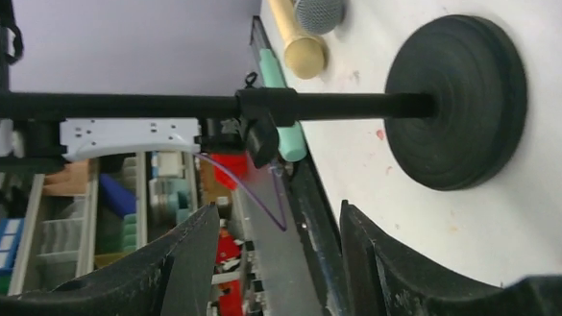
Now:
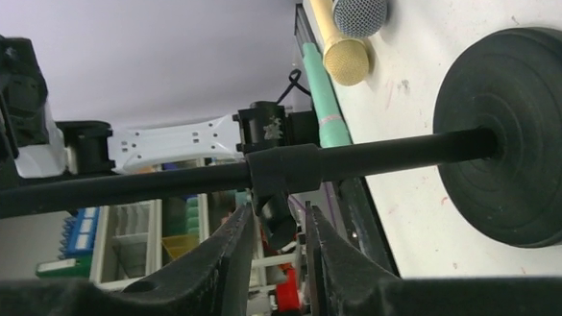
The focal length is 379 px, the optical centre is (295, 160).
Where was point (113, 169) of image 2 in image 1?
[64, 155]
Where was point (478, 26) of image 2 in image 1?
[418, 17]
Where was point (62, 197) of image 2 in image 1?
moved
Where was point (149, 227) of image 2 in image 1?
[80, 244]
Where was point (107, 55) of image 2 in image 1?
[57, 49]
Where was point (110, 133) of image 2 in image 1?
[64, 119]
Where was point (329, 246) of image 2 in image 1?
on the gripper
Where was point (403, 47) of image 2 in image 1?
[355, 43]
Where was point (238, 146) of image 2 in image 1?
[196, 138]
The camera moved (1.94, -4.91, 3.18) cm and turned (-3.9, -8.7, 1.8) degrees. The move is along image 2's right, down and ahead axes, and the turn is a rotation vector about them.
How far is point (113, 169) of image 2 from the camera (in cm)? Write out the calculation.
In image 1: (64, 155)
Lens distortion: small
Without the rotation = (64, 155) rotated by (3.9, 8.7, -1.8) degrees = (136, 136)
Disparity in y = 136 - 169 = -33 px
Pixels from centre = 136 - 160 = -24 px
Depth = (focal length * move down - pixels from centre * move ahead) / disparity = (379 * (-4.91) - (-24) * 3.18) / (-33) = (-1860.89 - (-76.32)) / (-33) = -1784.57 / (-33) = 54.1 cm
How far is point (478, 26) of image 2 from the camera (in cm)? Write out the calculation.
In image 1: (418, 17)
Lens distortion: small
Without the rotation = (418, 17) rotated by (3.9, 8.7, -1.8) degrees = (485, -29)
Disparity in y = -29 - 26 = -55 px
Pixels from centre = -29 - 160 = -189 px
Depth = (focal length * move down - pixels from centre * move ahead) / disparity = (379 * (-4.91) - (-189) * 3.18) / (-55) = (-1860.89 - (-601.02)) / (-55) = -1259.87 / (-55) = 22.9 cm
